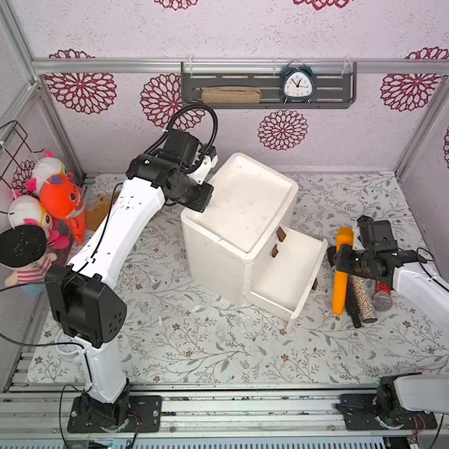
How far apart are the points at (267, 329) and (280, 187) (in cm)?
37.4
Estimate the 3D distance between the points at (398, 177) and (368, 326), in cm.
63.9
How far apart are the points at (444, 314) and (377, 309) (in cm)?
40.2
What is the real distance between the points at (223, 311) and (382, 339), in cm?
41.5
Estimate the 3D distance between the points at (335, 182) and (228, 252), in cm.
64.6
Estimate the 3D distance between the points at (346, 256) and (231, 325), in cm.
34.4
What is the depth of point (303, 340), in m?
0.862
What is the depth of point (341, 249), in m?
0.812
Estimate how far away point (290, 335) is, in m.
0.873
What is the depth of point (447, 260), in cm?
102.5
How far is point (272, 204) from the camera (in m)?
0.832
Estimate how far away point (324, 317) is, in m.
0.903
